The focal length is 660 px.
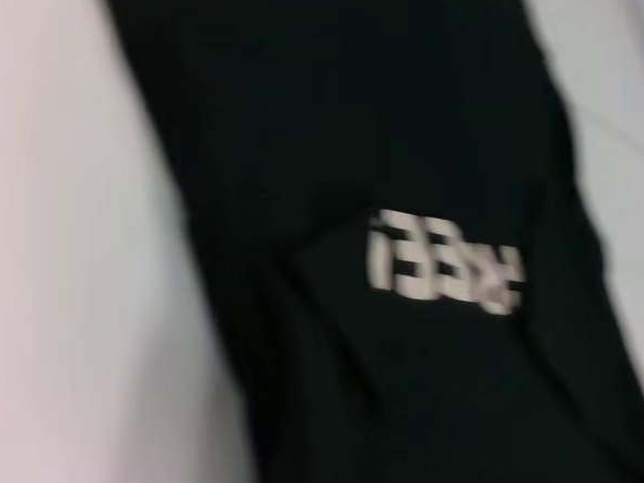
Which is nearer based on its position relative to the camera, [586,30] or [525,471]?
[525,471]

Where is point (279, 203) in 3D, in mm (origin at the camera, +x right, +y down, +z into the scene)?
(-20, -18, 317)

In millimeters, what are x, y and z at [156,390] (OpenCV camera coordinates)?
(-60, 54, 242)

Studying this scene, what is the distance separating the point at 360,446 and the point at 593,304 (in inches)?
12.19

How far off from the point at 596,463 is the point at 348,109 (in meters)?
0.29

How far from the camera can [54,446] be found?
21.1 centimetres

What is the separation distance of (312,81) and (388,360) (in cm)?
15.8

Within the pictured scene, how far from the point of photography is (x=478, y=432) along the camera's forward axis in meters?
0.37

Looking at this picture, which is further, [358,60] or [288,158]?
[358,60]

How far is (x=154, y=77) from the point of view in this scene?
11.43 inches

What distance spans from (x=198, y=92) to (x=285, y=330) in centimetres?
11.6

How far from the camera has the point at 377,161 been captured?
393 millimetres

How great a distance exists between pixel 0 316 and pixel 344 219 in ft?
0.60

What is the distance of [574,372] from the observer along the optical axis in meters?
0.47

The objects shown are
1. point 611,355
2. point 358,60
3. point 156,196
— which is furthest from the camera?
point 611,355

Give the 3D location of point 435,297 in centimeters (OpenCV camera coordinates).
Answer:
(6.6, 3.3, 38.5)

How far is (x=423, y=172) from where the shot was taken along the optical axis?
1.397 ft

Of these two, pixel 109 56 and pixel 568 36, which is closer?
pixel 109 56

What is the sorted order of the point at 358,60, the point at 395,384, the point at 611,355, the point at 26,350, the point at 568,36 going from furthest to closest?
the point at 568,36
the point at 611,355
the point at 358,60
the point at 395,384
the point at 26,350

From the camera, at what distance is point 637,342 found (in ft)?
1.92

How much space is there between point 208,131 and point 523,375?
0.834 ft

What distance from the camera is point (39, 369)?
0.21m

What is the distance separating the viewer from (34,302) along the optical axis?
0.726 ft
